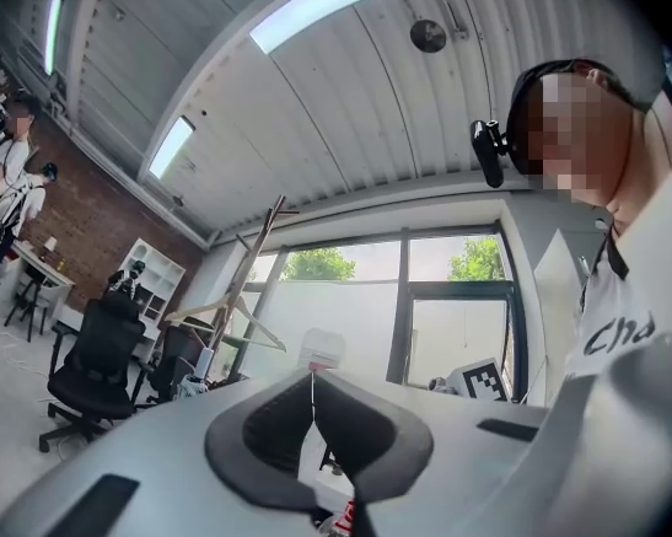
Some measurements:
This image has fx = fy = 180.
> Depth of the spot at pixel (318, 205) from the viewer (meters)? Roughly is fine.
The spot at pixel (318, 205) sits about 2.25m away.
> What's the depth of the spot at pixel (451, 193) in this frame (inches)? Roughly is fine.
Depth: 64in.
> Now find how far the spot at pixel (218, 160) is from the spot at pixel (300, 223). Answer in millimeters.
approx 1380mm
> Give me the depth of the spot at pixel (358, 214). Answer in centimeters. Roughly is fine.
It's about 203cm away.
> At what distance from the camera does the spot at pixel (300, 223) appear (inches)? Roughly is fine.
I'd estimate 96in.
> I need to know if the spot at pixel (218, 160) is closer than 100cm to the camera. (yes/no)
No
